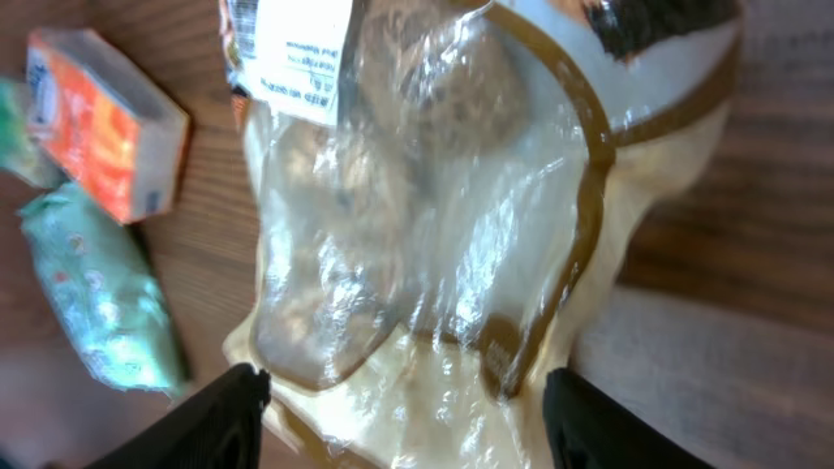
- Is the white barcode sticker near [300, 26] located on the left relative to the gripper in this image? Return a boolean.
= True
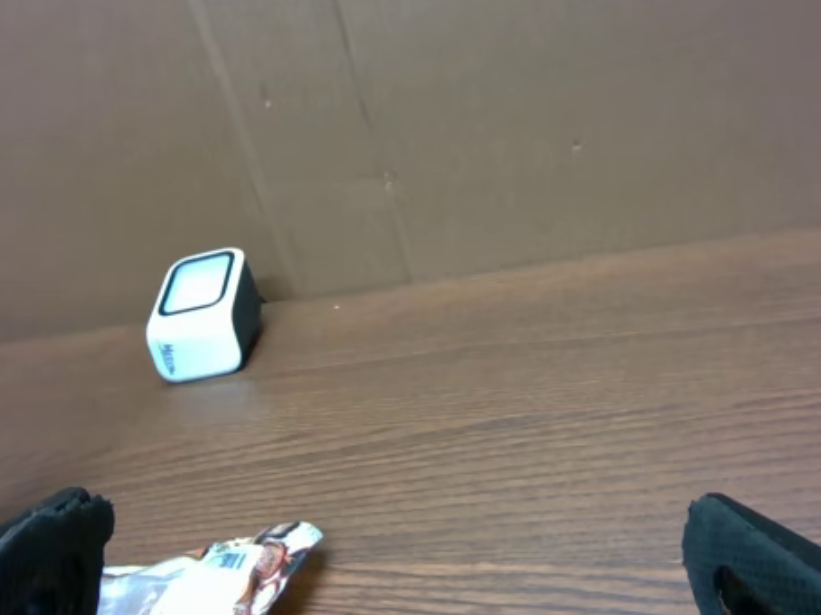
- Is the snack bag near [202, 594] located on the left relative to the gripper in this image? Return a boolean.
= True
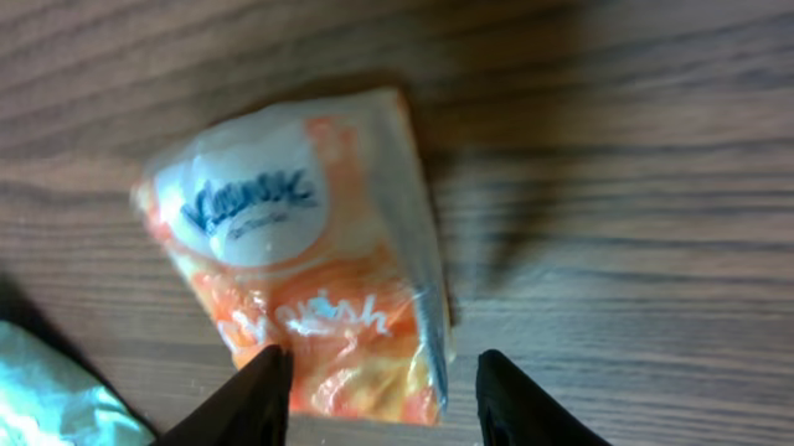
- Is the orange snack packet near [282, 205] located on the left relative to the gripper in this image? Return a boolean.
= True
